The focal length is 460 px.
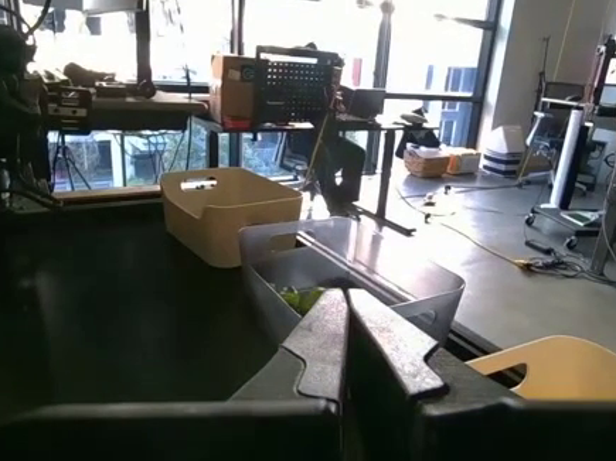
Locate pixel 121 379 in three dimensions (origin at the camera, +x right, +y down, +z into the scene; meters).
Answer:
(-0.146, 0.117, 0.357)

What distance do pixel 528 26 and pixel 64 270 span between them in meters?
5.216

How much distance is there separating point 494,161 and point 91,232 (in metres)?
5.039

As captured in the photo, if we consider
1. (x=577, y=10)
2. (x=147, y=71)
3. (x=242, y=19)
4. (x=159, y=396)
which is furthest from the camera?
(x=577, y=10)

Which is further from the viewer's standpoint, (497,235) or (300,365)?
(497,235)

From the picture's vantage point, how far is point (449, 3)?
4.243m

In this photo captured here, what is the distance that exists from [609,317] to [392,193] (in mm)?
2133

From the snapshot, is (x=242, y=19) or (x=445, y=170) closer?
(x=242, y=19)

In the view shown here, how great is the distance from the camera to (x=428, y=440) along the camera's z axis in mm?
55

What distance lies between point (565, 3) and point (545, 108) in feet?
3.429

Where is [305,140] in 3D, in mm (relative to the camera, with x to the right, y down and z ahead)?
(-18, -588, 3022)

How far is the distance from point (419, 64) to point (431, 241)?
1.962 meters

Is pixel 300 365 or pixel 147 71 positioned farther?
pixel 147 71

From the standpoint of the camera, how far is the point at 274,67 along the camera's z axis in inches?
94.84

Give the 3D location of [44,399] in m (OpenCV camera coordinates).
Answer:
(-0.191, 0.123, 0.331)

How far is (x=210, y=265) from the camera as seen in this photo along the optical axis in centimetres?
57.0

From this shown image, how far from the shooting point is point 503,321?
2196mm

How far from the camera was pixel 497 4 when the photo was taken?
4.572 metres

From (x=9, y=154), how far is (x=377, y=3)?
366.4 cm

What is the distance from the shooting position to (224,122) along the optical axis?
2334 millimetres

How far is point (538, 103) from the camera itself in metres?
4.830

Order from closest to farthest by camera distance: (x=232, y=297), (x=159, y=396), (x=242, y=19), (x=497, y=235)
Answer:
(x=159, y=396), (x=232, y=297), (x=242, y=19), (x=497, y=235)

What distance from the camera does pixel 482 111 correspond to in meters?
4.883
